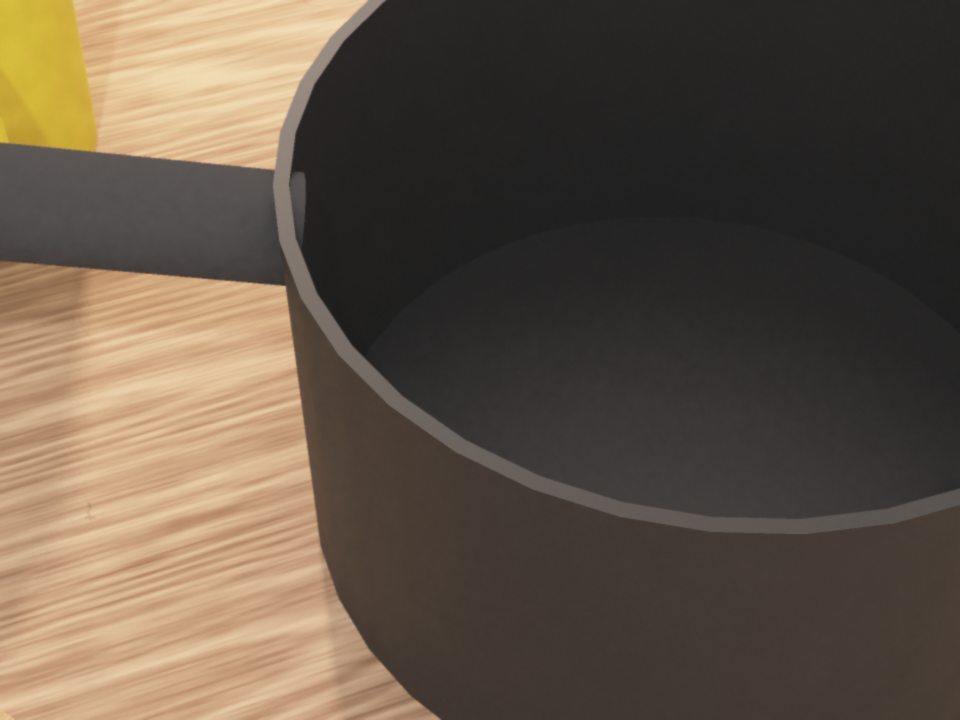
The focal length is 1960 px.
- What's the z-distance of pixel (x=630, y=89) from the camera?
1. 247 millimeters
2. 458 millimeters
- 2
- whats closer to the camera pixel (x=879, y=81) or pixel (x=377, y=500)
1. pixel (x=377, y=500)
2. pixel (x=879, y=81)
- 1
- Guess how far pixel (x=396, y=378) is from the lens.
1. 209 millimeters
2. 453 millimeters
- 2
- Find the real distance, not the image one, between pixel (x=630, y=89) and pixel (x=250, y=292).
1. 161 millimeters
2. 104 millimeters
- 2
- need distance pixel (x=386, y=50) to pixel (x=377, y=500)
1. 104 millimeters
2. 193 millimeters
- 1
- Not the pixel distance, the real one: how far is pixel (x=396, y=378) from pixel (x=879, y=81)?
1. 271 millimeters
2. 187 millimeters
3. 129 millimeters
4. 89 millimeters
- 3
- Looking at this photo, what's the depth of pixel (x=250, y=292)?
1. 286 millimeters
2. 476 millimeters
- 2
